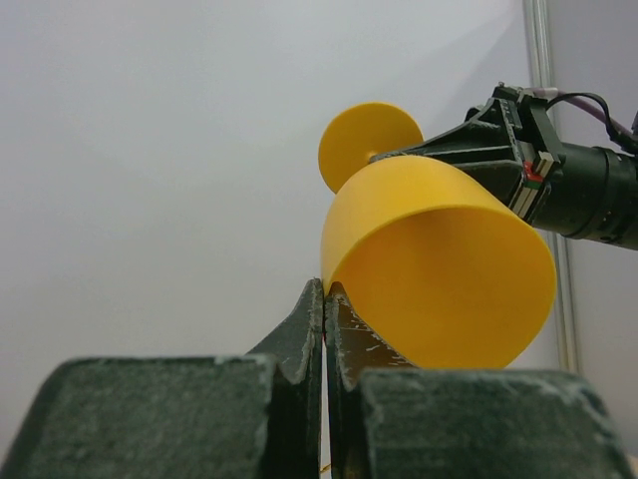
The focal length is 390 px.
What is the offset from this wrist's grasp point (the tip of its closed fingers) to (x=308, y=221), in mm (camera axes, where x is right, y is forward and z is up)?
(-26, 477, 50)

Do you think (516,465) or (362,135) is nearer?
(516,465)

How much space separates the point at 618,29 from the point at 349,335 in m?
0.92

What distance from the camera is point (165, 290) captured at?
537 millimetres

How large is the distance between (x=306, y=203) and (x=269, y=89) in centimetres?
18.6

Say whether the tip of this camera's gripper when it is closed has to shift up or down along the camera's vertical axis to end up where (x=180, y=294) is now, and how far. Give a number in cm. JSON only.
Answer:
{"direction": "down", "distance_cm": 5.8}

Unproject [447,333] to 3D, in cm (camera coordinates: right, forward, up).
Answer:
(5.6, 17.7, -4.3)

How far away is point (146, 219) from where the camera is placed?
52.9cm

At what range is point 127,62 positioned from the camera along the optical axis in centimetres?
52.4

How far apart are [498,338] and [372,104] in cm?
16.6

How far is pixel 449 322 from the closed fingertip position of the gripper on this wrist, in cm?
6.7

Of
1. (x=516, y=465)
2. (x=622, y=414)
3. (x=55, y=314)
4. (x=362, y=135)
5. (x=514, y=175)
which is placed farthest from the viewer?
(x=622, y=414)

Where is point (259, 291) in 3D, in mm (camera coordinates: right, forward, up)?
(-98, 590, -78)

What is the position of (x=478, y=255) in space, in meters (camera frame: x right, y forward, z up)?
(0.069, 0.173, -0.007)

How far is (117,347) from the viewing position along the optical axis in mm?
510

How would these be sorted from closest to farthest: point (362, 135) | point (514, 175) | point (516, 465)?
point (516, 465)
point (514, 175)
point (362, 135)

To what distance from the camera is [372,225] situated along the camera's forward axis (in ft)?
0.41

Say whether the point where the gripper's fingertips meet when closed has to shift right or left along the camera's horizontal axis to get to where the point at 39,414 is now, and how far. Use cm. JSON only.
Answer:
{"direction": "left", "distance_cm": 2.5}

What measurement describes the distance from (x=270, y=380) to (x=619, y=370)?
0.95 meters

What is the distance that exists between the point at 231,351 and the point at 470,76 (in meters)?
0.69

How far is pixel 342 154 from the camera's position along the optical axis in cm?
27.1

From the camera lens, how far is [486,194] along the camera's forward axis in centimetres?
13.8

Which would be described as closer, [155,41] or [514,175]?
[514,175]

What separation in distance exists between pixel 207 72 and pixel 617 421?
986 millimetres

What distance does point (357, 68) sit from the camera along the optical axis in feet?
2.21

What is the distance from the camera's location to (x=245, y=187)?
1.923 feet
